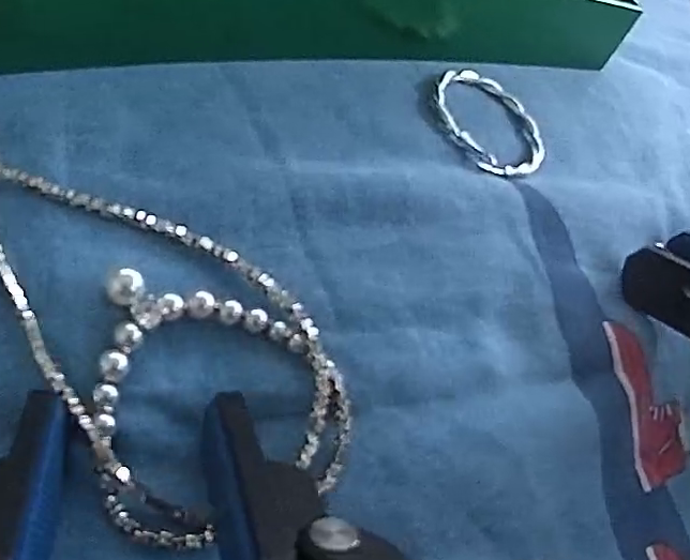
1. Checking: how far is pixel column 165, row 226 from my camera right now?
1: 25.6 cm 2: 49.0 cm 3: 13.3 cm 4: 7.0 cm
3: 13.3 cm
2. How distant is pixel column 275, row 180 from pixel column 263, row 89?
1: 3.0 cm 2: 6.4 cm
1: 3.0 cm
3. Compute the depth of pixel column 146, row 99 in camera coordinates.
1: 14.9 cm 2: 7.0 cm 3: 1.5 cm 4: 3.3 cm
1: 14.9 cm
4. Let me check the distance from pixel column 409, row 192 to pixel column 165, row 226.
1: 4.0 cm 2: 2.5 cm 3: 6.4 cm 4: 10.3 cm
3: 6.4 cm
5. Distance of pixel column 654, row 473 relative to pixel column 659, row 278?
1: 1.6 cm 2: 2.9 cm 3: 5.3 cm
3: 5.3 cm
